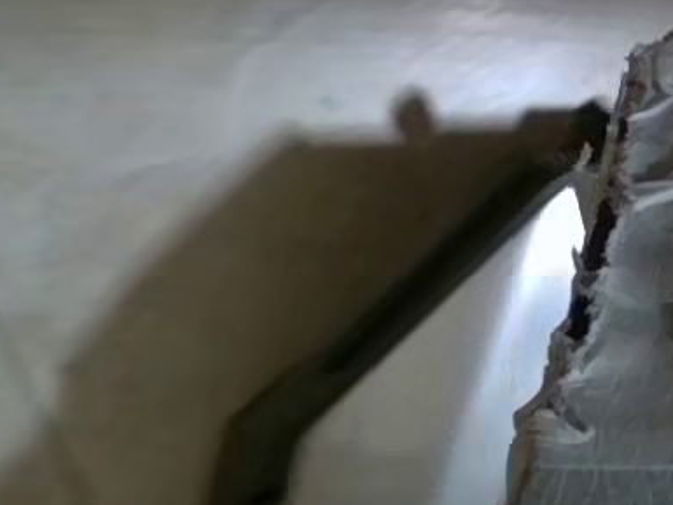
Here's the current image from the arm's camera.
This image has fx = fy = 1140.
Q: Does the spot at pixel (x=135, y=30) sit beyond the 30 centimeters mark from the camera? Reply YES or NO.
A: YES
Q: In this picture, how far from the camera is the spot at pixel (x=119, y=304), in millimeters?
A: Somewhere near 672 millimeters.
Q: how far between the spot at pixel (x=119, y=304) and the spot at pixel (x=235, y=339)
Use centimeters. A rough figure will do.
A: Around 7 centimeters.
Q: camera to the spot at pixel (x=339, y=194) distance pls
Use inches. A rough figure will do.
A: Estimated at 27 inches.
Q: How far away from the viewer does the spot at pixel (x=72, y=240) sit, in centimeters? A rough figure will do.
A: Its depth is about 66 centimeters.
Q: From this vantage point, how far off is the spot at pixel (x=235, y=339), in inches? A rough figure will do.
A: 27 inches or so.
